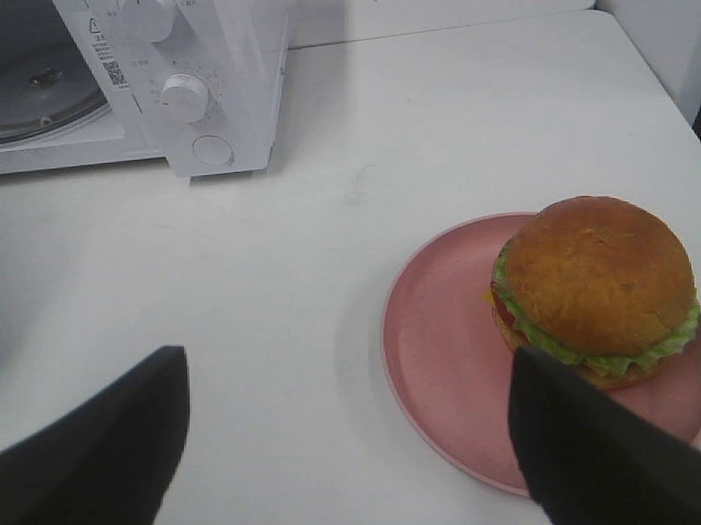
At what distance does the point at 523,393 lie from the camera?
114 mm

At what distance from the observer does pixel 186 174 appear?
21.06 inches

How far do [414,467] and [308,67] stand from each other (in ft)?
1.634

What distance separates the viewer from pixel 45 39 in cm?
66.7

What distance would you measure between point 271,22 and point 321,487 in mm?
476

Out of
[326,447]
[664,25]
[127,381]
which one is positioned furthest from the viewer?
[664,25]

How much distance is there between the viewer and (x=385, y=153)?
547mm

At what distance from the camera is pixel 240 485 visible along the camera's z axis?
1.147ft

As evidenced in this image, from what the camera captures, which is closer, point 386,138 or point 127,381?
point 127,381

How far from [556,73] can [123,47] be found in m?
0.437

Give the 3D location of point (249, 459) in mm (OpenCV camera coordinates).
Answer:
(-66, 143, 360)

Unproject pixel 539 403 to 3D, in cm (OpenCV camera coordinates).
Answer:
(3.6, 3.1, 10.6)

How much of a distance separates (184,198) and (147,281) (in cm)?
10.3

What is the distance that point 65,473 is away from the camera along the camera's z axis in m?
0.069

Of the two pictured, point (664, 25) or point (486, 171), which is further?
point (664, 25)

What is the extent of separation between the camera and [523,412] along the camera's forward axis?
0.114 m

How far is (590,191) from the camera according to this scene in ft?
1.560

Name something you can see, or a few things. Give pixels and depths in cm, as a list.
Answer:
- plate (438, 362): 38.1 cm
- burger (597, 287): 30.2 cm
